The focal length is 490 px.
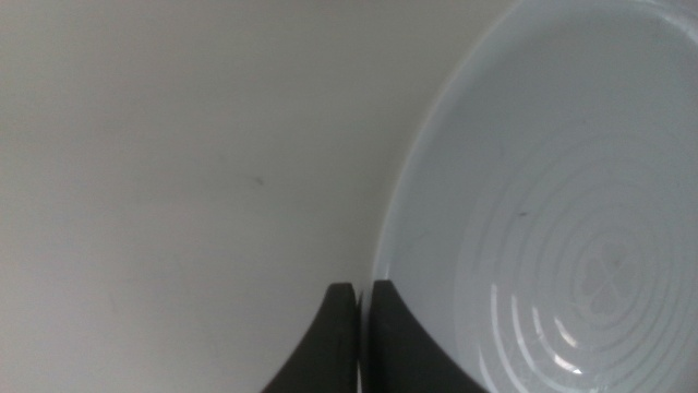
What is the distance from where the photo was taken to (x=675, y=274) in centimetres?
15.4

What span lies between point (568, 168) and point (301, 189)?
0.265 feet

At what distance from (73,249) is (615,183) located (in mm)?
156

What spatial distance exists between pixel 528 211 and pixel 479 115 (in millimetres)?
30

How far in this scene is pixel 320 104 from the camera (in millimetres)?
165

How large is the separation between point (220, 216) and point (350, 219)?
0.04 meters

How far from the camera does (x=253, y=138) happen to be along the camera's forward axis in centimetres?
15.8

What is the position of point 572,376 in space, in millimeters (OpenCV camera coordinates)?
(64, 52, 146)

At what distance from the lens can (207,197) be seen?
0.15 meters

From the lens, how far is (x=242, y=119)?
15.7cm

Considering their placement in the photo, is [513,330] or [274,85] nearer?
[513,330]

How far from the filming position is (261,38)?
0.16m

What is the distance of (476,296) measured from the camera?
0.14m

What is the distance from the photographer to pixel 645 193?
0.479 feet

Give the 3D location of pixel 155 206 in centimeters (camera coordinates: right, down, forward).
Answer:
(-5.9, 0.2, 14.7)

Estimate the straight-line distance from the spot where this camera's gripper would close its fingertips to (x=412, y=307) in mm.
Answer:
18

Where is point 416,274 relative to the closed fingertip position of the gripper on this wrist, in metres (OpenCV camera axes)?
(0.013, -0.008, 0.015)

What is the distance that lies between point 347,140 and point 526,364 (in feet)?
0.29

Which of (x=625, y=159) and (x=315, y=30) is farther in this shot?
(x=315, y=30)

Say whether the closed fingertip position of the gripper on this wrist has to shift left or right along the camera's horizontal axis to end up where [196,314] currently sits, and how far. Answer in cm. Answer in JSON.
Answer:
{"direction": "left", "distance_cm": 5.1}

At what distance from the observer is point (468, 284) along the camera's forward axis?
136 mm

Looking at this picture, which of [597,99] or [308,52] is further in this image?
[308,52]

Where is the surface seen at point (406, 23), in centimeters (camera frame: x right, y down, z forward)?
(1.8, -6.2, 17.6)

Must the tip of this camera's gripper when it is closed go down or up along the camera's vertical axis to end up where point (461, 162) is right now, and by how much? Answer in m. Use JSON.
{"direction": "up", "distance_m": 0.039}

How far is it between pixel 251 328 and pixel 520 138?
3.88 inches
